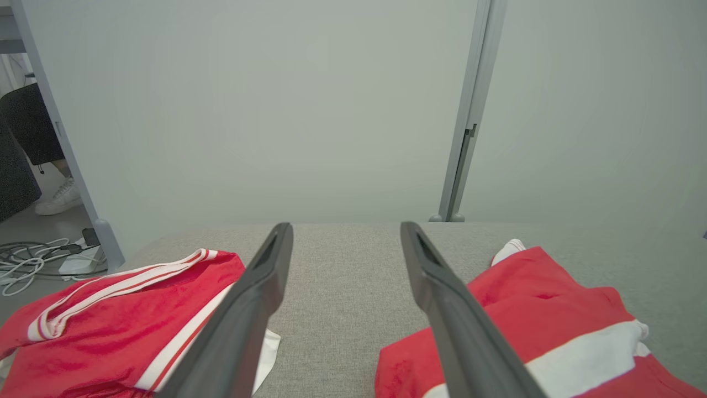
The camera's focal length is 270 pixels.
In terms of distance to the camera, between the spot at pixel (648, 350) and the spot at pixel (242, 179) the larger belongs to the spot at pixel (242, 179).
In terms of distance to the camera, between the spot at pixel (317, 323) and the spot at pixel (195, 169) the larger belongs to the spot at pixel (195, 169).
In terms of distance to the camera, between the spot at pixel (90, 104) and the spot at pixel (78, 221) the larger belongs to the spot at pixel (78, 221).
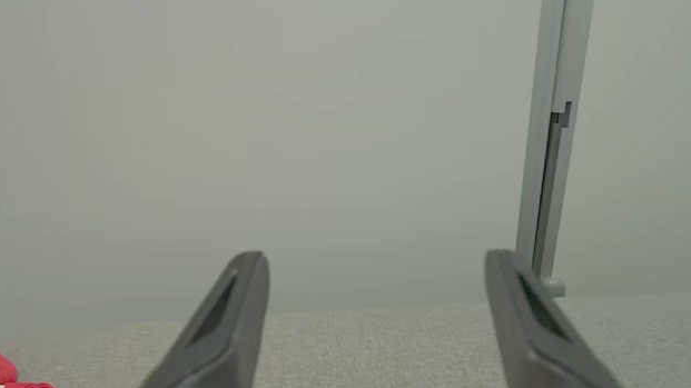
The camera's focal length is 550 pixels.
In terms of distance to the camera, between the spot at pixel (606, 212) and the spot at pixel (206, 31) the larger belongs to the spot at pixel (606, 212).
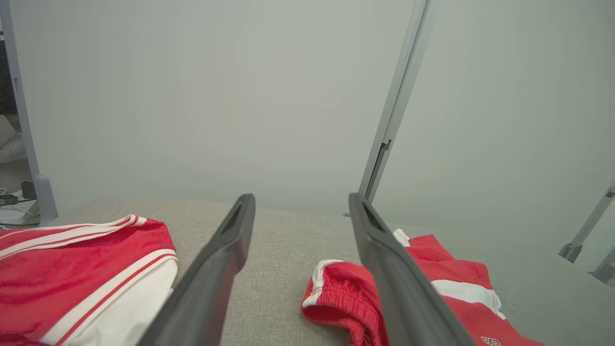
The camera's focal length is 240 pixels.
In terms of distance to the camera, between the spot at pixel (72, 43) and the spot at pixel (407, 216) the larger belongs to the spot at pixel (407, 216).
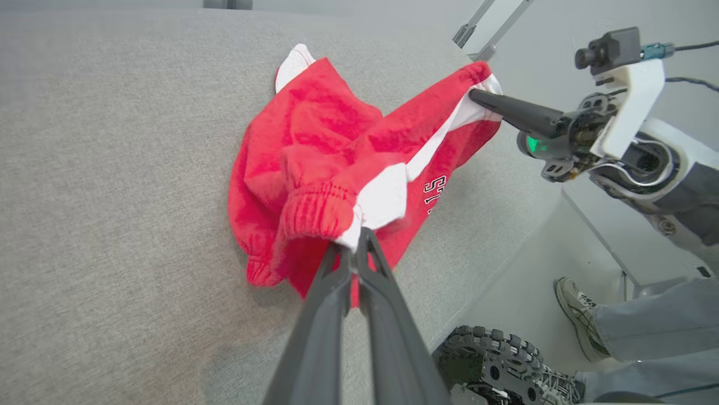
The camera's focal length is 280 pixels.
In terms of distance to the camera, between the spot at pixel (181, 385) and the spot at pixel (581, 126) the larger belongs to the spot at pixel (581, 126).
